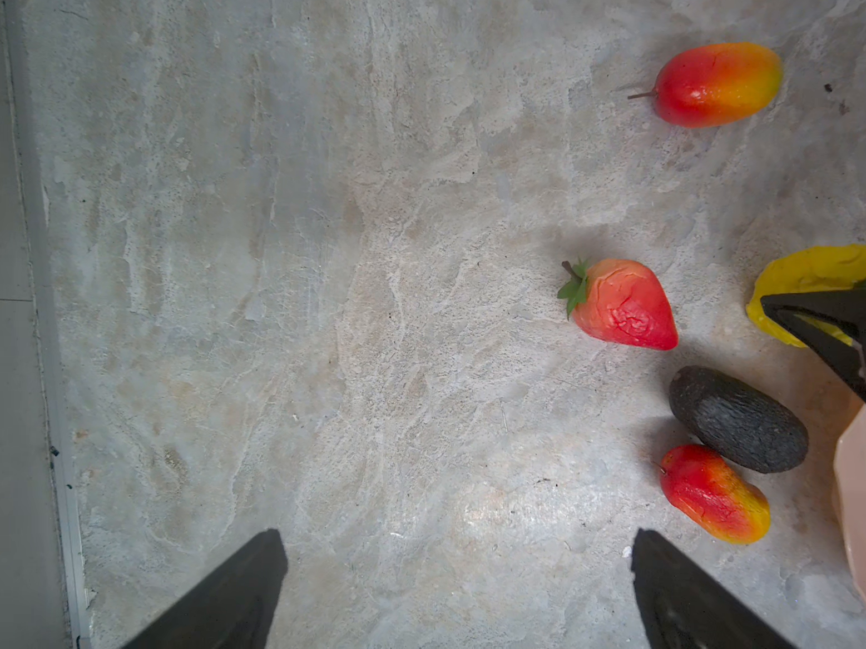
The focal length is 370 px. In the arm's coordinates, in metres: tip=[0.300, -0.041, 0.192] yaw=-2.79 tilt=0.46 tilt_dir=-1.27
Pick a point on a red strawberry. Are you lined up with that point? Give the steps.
Red strawberry: pixel (618, 303)
Spot straight below the gripper: (455, 398)
Offset right in the image ≈ 0.098 m
Offset up in the image ≈ 0.062 m
Image right, in the arm's axes = (cos(yaw), sin(yaw)) = (cos(-2.79), sin(-2.79)) = (-0.939, -0.344)
Image up, in the arm's axes = (-sin(yaw), cos(yaw)) = (0.344, -0.939)
Move = offset right * image right + offset up * image up = 0.098 * (-0.939, -0.344) + 0.062 * (0.344, -0.939) = (-0.071, -0.092) m
Goal = tip + move = (0.300, -0.041) + (-0.071, -0.092) = (0.229, -0.133) m
Length of the move = sqrt((-0.071)^2 + (-0.092)^2) = 0.116 m
Lined up (within 0.02 m)? 0.116 >= 0.02, so no
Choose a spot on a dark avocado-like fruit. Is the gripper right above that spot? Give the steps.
Dark avocado-like fruit: pixel (733, 416)
Spot straight below the gripper: (455, 398)
Offset right in the image ≈ 0.180 m
Offset up in the image ≈ -0.006 m
Image right, in the arm's axes = (cos(yaw), sin(yaw)) = (cos(-2.79), sin(-2.79)) = (-0.939, -0.344)
Image up, in the arm's axes = (-sin(yaw), cos(yaw)) = (0.344, -0.939)
Move = offset right * image right + offset up * image up = 0.180 * (-0.939, -0.344) + (-0.006) * (0.344, -0.939) = (-0.171, -0.056) m
Goal = tip + move = (0.300, -0.041) + (-0.171, -0.056) = (0.129, -0.097) m
Length of the move = sqrt((-0.171)^2 + (-0.056)^2) = 0.180 m
Lined up (within 0.02 m)? 0.180 >= 0.02, so no
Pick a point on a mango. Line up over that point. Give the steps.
Mango: pixel (704, 488)
Spot straight below the gripper: (455, 398)
Offset right in the image ≈ 0.162 m
Offset up in the image ≈ -0.050 m
Image right, in the arm's axes = (cos(yaw), sin(yaw)) = (cos(-2.79), sin(-2.79)) = (-0.939, -0.344)
Image up, in the arm's axes = (-sin(yaw), cos(yaw)) = (0.344, -0.939)
Move = offset right * image right + offset up * image up = 0.162 * (-0.939, -0.344) + (-0.050) * (0.344, -0.939) = (-0.169, -0.009) m
Goal = tip + move = (0.300, -0.041) + (-0.169, -0.009) = (0.131, -0.050) m
Length of the move = sqrt((-0.169)^2 + (-0.009)^2) = 0.169 m
Lined up to begin with (within 0.02 m)? 0.169 >= 0.02, so no
